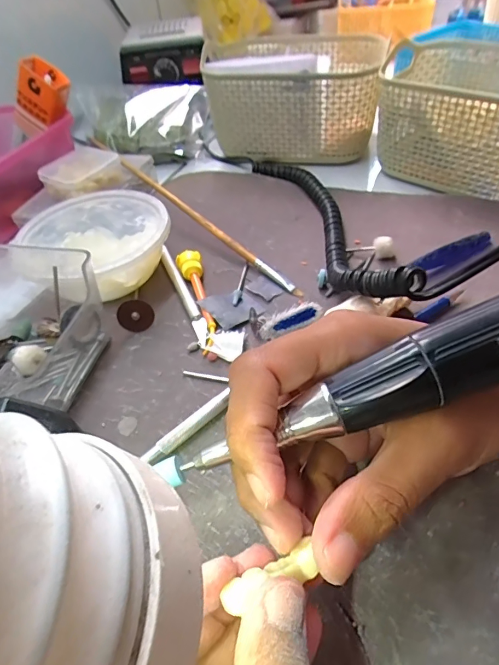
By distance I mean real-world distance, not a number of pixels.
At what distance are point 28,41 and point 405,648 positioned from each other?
72.0cm

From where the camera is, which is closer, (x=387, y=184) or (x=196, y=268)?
(x=196, y=268)

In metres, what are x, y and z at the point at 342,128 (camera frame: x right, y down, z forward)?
(0.084, -0.184, 0.393)

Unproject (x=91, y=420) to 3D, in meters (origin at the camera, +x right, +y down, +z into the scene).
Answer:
(-0.086, 0.048, 0.237)

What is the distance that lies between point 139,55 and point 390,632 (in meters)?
0.565

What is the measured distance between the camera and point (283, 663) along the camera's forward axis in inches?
4.40

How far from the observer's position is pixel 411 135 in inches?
14.08

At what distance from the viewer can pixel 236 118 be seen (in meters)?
0.414

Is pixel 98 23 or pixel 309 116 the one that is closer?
pixel 309 116

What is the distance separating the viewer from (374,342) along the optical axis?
158mm

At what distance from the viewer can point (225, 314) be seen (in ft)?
0.924

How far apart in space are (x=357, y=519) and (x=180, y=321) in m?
0.186

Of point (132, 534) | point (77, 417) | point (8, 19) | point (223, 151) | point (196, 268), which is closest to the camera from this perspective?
point (132, 534)

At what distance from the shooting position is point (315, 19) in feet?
2.498

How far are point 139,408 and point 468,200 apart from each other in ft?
0.975

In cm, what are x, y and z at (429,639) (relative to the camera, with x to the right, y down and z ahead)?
(6.6, 11.3, 16.0)

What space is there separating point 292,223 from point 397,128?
0.388 ft

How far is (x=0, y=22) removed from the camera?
54.4 cm

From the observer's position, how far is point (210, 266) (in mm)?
327

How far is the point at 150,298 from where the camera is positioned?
1.009 ft

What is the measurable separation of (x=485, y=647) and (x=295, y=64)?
39.9cm

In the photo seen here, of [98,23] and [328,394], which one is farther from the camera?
[98,23]

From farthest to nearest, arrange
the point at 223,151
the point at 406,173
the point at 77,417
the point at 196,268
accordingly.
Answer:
the point at 223,151 > the point at 406,173 > the point at 196,268 > the point at 77,417
